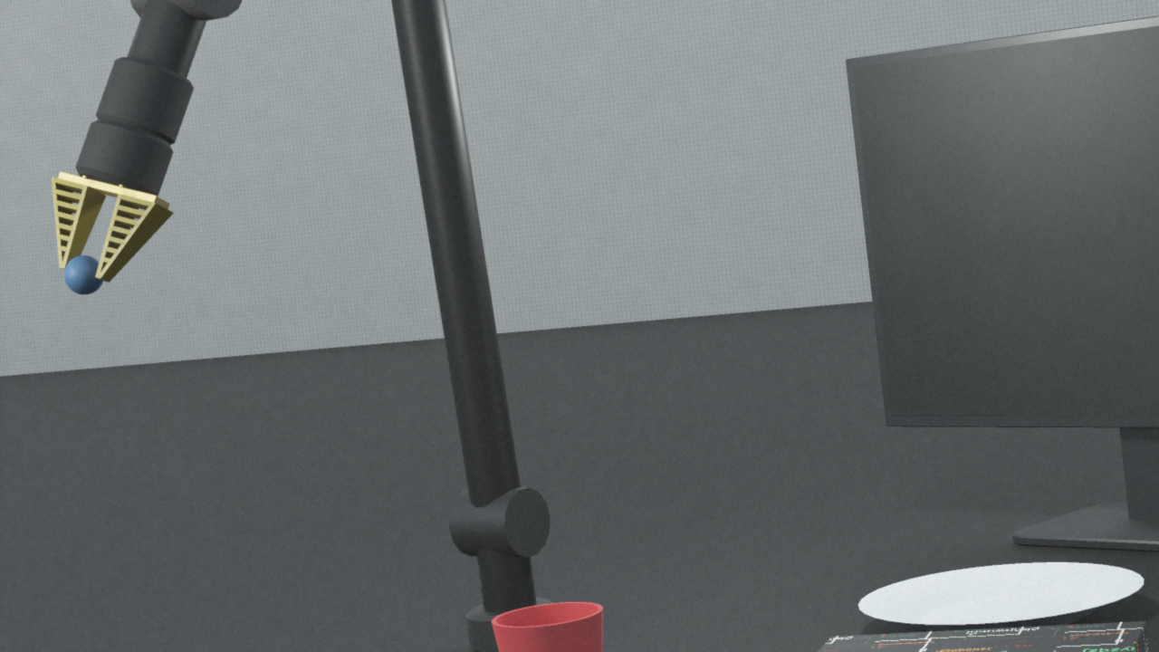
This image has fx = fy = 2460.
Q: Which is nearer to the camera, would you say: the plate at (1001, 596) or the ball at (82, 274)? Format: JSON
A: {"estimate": "ball"}
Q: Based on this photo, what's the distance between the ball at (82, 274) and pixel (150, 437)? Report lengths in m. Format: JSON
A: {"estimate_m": 2.57}
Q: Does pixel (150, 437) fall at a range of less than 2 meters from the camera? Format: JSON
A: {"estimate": false}
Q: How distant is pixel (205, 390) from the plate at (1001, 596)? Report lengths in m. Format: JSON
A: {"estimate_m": 3.27}
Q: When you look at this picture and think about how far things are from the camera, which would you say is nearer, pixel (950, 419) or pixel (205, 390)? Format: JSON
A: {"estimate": "pixel (950, 419)"}
